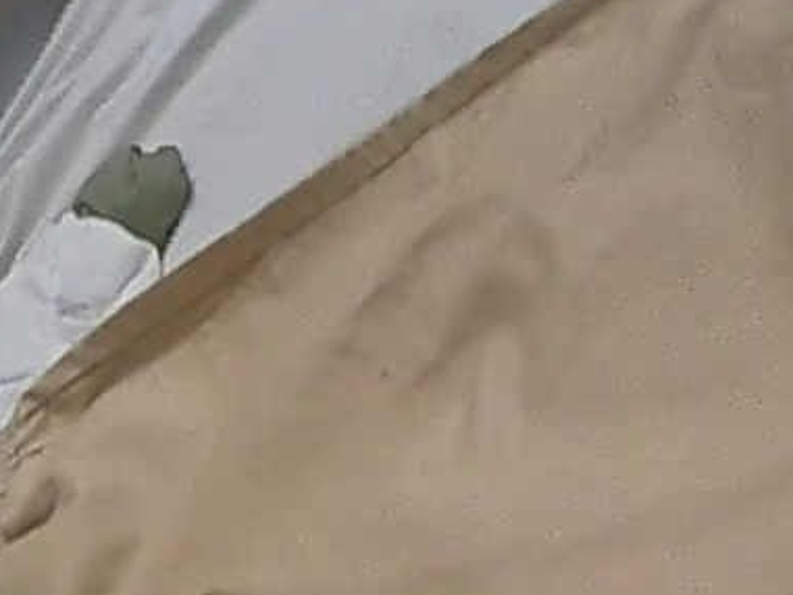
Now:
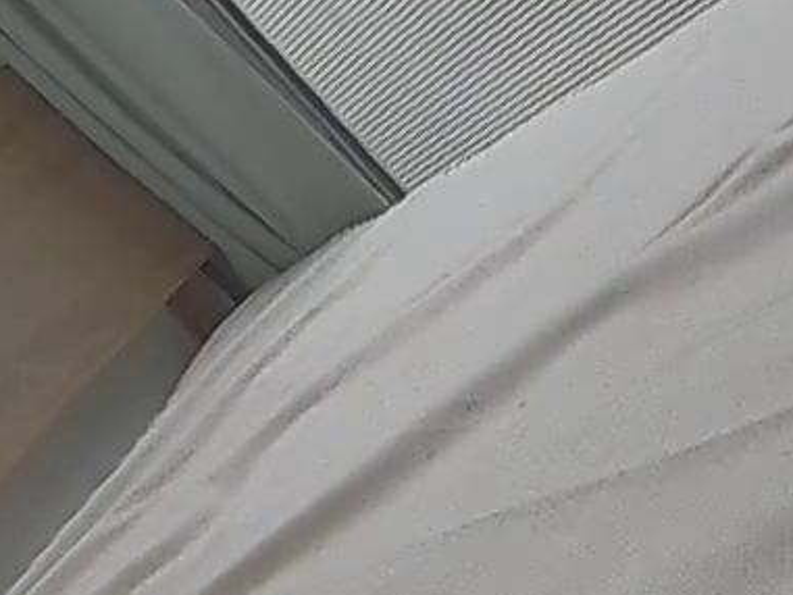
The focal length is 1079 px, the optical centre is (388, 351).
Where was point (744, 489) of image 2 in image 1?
out of view
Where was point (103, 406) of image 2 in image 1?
[5, 25]
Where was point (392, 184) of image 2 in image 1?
out of view
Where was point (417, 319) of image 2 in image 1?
out of view
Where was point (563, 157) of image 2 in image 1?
out of view
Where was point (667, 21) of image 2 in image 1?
out of view
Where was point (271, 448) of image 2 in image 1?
out of view
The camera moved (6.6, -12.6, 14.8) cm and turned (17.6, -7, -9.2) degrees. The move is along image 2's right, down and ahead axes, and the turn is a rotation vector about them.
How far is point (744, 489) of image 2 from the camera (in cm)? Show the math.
In image 1: out of view, so can't triangulate
Depth by eye ≈ 34.2 cm
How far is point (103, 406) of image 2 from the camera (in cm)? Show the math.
In image 1: (5, 25)
Lens distortion: too large to triangulate
Depth by eye ≈ 133.5 cm
